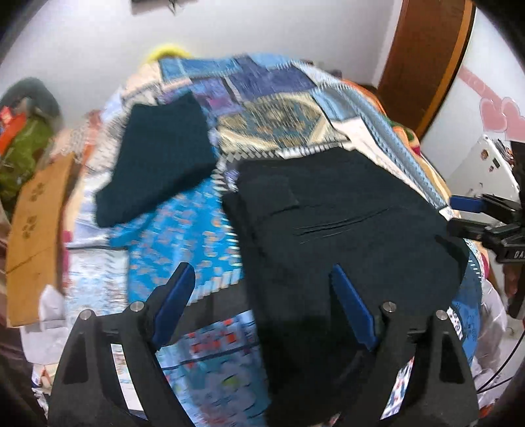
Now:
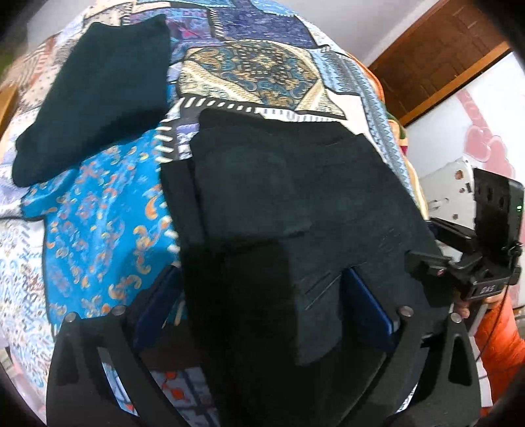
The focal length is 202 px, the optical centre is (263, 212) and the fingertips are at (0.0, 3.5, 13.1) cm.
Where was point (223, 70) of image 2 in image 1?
[247, 129]
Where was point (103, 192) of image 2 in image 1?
[180, 224]
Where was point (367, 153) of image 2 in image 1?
[361, 163]
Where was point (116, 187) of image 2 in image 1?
[191, 220]
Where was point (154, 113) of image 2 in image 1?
[208, 168]
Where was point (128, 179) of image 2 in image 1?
[198, 213]
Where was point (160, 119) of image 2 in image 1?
[211, 169]
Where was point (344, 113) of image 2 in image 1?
[347, 137]
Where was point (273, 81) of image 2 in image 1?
[285, 127]
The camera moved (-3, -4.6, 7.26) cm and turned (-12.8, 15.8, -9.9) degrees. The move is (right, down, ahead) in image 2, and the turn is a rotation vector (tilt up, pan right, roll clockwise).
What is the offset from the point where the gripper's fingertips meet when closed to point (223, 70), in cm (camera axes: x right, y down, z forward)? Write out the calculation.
Same point in image 1: (247, 129)
Lens distortion: too large to triangulate
Depth by eye ≈ 19.9 cm
Right of the camera ≈ -4.8 cm
Down from the camera ≈ -17.3 cm
Offset = (right, down, depth) − fingertips = (-4.8, -17.3, 19.9) − (0.0, 3.5, 13.1) = (-4.8, -20.8, 6.8) cm
Is that point where the fingertips would close? no
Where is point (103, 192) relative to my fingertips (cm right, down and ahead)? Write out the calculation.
Same point in image 1: (180, 224)
Lens distortion: too large to triangulate
Depth by eye ≈ 15.3 cm
Right of the camera ≈ -15.7 cm
Down from the camera ≈ -1.9 cm
Offset = (right, down, depth) − fingertips = (-15.7, -1.9, 15.3) − (0.0, 3.5, 13.1) = (-15.7, -5.4, 2.2) cm
Is that point where the fingertips would close? no
